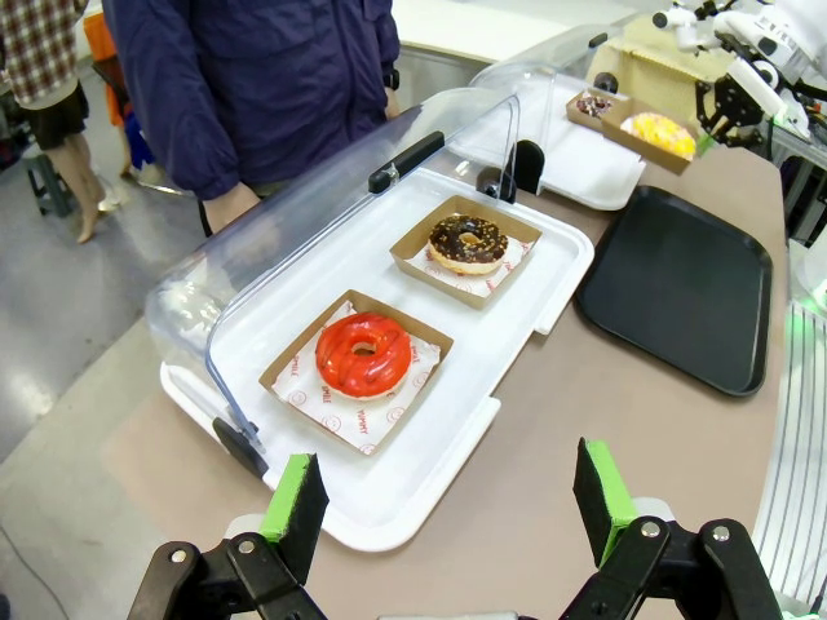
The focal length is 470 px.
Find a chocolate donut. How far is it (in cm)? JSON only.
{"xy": [467, 244], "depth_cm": 54.4}
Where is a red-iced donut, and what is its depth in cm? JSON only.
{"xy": [363, 351], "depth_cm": 44.9}
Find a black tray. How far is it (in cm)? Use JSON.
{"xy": [676, 283], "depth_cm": 55.2}
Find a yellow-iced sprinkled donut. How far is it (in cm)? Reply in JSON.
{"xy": [653, 128], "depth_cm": 51.8}
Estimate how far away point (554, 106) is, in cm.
86.3
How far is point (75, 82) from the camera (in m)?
1.552
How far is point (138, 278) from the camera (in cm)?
183.3
